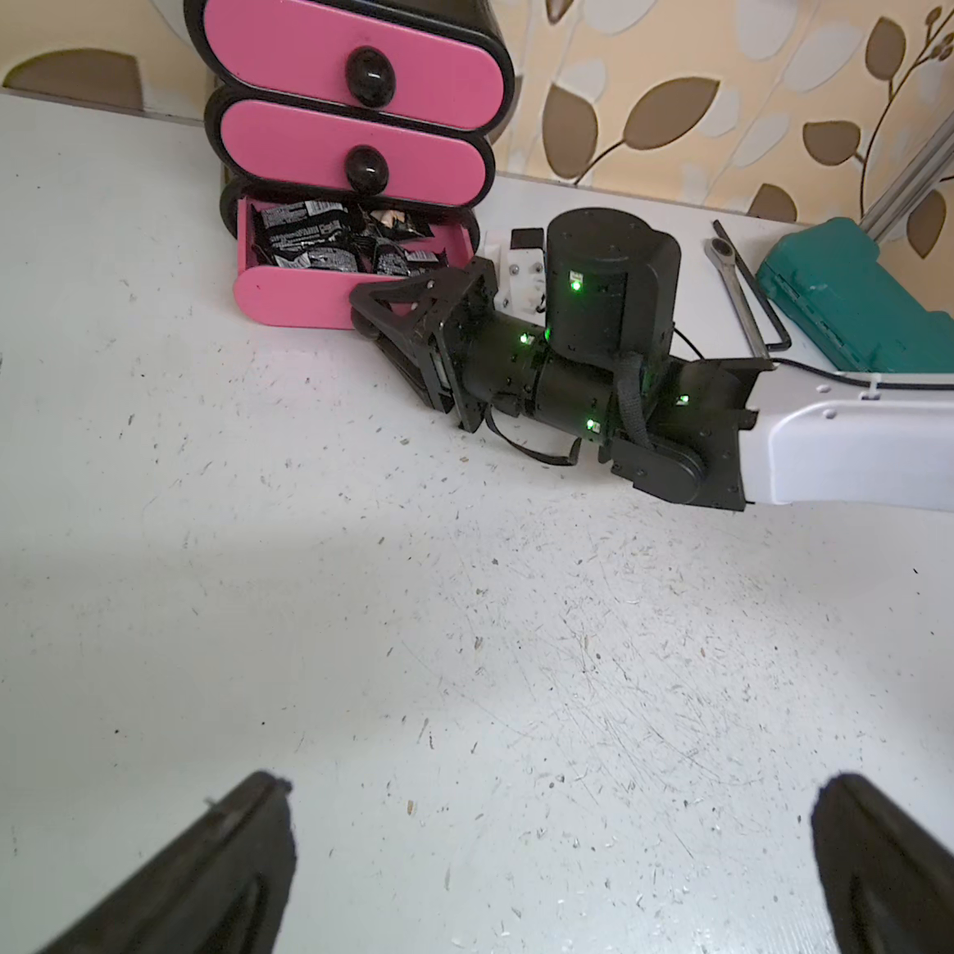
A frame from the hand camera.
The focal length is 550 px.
Q: Compute the lateral displacement of the drawer near column 405, row 59 from the center of the fingertips.
[1] 9.7 centimetres left
[2] 9.7 centimetres right
A: 1
Q: up or down in the cam view to aim at the drawer near column 405, row 59
[1] up
[2] down
A: 1
Q: Moving forward 48 centimetres along where it's aimed, does the hand stay short of the drawer near column 405, row 59?
[1] Yes
[2] No
A: 2
